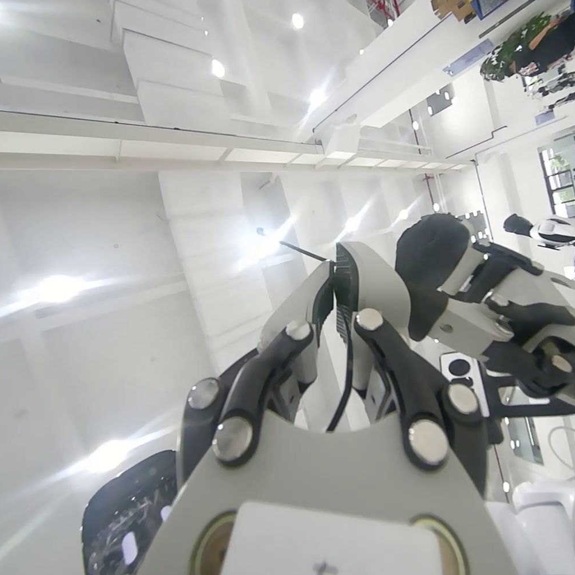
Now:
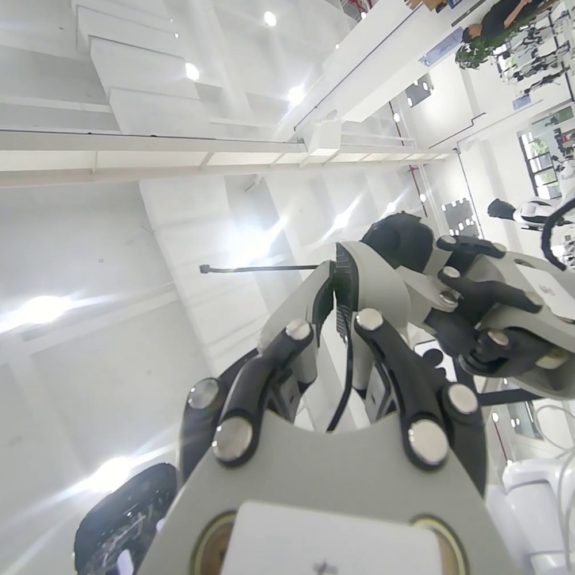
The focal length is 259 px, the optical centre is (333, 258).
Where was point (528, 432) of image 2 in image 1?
[527, 455]
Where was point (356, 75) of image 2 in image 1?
[379, 81]
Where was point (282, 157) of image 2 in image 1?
[298, 157]
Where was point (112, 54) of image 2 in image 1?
[143, 47]
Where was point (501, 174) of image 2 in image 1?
[518, 189]
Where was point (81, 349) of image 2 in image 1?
[90, 331]
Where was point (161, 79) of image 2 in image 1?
[188, 74]
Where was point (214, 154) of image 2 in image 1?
[233, 151]
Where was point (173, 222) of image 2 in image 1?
[188, 214]
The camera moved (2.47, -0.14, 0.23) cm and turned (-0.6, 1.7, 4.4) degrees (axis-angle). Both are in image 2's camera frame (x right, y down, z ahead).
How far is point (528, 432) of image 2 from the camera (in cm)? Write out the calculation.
In image 1: (527, 455)
Lens distortion: small
Corrected for the turn = (527, 455) rotated by (0.6, -1.7, -4.4) degrees = (528, 432)
Shift in x = 528 - 528 = 0 px, too small to triangulate
Depth ≈ 685.4 cm
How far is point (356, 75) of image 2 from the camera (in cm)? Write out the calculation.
In image 1: (379, 81)
Lens distortion: small
Corrected for the turn = (379, 81) rotated by (0.6, -1.7, -4.4) degrees = (358, 75)
Shift in x = 358 - 356 = 2 px, too small to triangulate
Depth ≈ 566.0 cm
